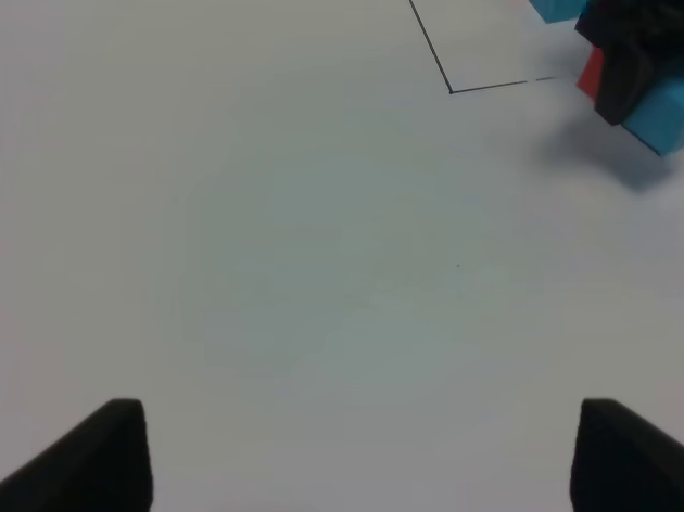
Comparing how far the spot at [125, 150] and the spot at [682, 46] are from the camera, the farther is the spot at [125, 150].
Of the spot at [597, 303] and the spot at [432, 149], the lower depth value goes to the spot at [597, 303].
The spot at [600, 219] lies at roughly 44 cm from the camera.
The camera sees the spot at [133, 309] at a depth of 41 cm.
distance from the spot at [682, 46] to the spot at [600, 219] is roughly 12 cm
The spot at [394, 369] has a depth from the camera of 37 cm.
